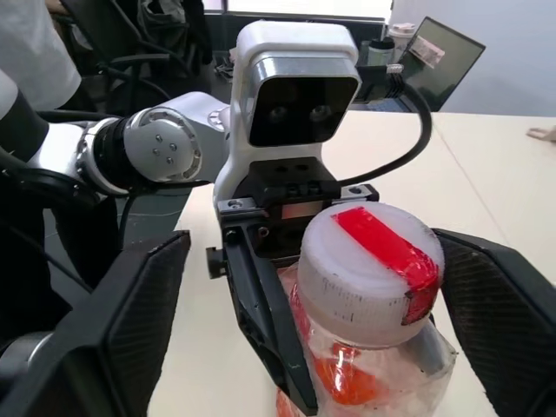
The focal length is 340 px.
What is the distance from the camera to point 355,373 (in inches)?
3.84

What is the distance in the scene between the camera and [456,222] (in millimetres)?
407

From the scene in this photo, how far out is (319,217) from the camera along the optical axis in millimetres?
103

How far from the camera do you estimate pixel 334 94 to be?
0.131m

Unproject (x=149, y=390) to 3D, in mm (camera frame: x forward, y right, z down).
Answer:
(70, -26, 38)

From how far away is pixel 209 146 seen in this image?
0.233 metres

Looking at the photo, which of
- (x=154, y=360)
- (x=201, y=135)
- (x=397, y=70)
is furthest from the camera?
(x=201, y=135)

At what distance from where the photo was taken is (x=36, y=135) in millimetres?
257

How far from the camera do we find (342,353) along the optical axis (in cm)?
9.7

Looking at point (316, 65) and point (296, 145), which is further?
point (296, 145)

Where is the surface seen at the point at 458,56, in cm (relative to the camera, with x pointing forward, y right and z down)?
(86.4, 46.8, -38.7)

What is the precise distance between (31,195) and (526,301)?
0.987ft

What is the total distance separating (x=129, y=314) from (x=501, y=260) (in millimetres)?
76

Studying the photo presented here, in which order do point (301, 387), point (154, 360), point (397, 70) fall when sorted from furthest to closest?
point (397, 70)
point (301, 387)
point (154, 360)

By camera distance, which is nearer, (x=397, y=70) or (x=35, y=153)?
(x=397, y=70)

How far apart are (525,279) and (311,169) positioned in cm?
10.4

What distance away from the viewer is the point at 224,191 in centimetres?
17.0

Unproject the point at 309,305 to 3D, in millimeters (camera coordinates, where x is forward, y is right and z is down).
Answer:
(94, 10, 27)

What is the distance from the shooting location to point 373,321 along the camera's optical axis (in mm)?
84

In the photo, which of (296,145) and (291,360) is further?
(296,145)

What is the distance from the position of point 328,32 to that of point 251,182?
0.226 ft

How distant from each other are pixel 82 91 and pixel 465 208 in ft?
2.493

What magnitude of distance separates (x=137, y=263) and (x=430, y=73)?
1050mm
